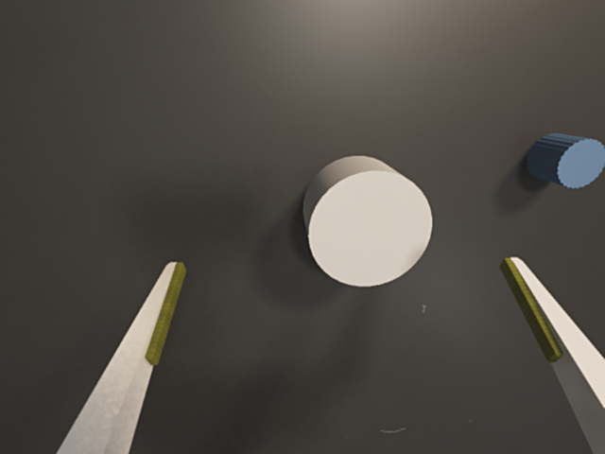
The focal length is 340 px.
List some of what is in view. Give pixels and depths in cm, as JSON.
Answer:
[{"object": "cap", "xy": [566, 160], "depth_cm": 15.7}, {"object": "cylinder", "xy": [365, 221], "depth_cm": 14.7}]

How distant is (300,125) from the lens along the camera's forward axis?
0.536ft

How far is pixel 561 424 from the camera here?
25.7 centimetres

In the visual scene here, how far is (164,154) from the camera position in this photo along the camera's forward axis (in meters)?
0.164

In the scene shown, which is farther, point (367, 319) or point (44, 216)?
point (367, 319)

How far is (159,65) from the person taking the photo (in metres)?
0.150

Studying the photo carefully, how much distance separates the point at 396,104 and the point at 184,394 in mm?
213

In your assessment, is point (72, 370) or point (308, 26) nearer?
point (308, 26)

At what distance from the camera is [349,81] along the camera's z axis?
15.8 cm

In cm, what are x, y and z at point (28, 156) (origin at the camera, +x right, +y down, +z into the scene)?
(-12.8, -3.3, 16.0)

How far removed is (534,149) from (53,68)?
22.7 centimetres

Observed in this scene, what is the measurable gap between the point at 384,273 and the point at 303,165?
6.5 cm

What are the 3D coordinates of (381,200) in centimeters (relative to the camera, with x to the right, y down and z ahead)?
(3.3, -1.1, 14.4)

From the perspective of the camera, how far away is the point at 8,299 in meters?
0.186

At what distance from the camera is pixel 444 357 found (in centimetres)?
22.4

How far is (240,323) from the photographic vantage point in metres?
0.203

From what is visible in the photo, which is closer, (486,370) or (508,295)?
(508,295)

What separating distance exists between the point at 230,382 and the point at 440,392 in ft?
0.470
